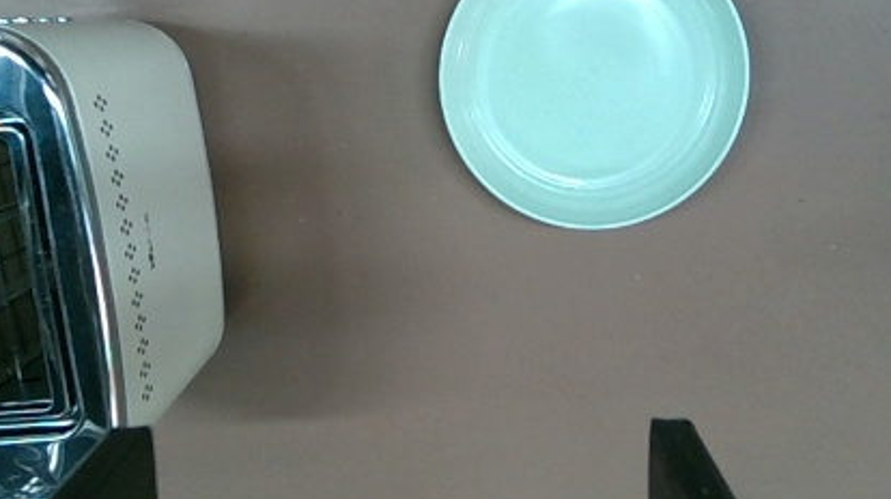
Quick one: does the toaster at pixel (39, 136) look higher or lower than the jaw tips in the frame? higher
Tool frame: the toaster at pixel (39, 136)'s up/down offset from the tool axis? 37 millimetres up
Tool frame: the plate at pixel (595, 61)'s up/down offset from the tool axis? 70 millimetres up
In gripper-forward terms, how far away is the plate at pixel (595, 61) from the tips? about 394 millimetres
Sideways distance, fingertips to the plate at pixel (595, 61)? 98 millimetres right
